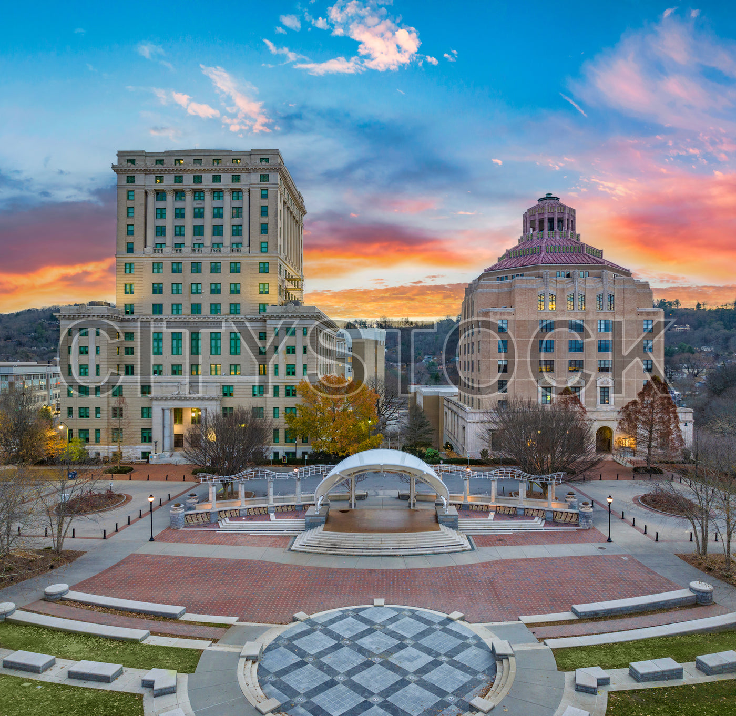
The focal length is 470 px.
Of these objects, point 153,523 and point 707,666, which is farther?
point 153,523

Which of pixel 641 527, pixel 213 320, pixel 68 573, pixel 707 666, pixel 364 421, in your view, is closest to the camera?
pixel 707 666

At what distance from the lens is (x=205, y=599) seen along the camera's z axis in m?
21.3

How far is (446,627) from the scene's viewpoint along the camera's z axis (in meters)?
18.6

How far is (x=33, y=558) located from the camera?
25469mm

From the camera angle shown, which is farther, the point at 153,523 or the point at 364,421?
the point at 364,421

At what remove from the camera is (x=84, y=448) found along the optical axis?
2159 inches

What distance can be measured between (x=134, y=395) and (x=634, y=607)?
5496 centimetres

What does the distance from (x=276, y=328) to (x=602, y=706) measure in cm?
4912

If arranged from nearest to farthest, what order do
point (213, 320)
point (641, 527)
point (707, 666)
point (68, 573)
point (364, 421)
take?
point (707, 666) → point (68, 573) → point (641, 527) → point (364, 421) → point (213, 320)

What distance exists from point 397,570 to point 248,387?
36.9 meters

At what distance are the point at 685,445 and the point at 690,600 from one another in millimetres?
36628

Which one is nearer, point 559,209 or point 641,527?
point 641,527

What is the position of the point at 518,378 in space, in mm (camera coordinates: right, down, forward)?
(18613, 2566, 57500)

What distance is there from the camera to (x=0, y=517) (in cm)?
2278

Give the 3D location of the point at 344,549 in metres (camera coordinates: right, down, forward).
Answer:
(-1.42, 11.31, 27.53)

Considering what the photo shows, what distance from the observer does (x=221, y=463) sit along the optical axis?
126ft

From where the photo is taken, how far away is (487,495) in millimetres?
36531

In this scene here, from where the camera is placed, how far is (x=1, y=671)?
15758mm

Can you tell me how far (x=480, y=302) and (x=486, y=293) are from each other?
1.34m

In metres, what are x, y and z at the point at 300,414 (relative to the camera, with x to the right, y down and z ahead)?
(-7.02, 5.92, 48.75)

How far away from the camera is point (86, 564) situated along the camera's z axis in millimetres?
25438

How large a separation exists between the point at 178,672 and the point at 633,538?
2688cm
